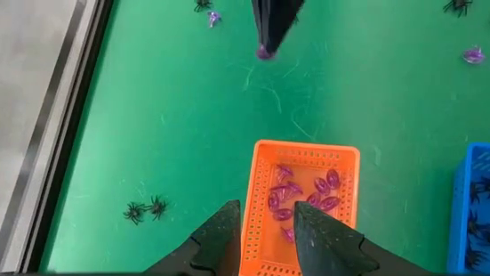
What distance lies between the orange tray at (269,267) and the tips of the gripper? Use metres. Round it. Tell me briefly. The gap is 0.25 m.
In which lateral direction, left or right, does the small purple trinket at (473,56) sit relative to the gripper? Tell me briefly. Right!
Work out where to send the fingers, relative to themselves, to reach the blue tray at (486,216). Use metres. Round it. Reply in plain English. 0.25 m right, 0.10 m down and 0.17 m forward from the fingertips.
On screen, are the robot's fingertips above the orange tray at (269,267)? Yes.
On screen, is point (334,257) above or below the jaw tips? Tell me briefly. Point (334,257) appears below the jaw tips in the frame.
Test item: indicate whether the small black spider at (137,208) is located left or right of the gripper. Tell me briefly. Confirmed: left.
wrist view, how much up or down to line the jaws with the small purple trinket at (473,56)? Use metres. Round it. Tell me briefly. Should be 0.06 m up.
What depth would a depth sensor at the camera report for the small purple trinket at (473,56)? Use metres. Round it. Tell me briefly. Looks like 0.35 m.
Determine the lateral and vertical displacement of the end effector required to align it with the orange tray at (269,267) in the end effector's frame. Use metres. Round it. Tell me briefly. Shift 0.02 m right and 0.17 m down.
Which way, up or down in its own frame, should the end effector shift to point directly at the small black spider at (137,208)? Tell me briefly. It's down in the gripper's frame.
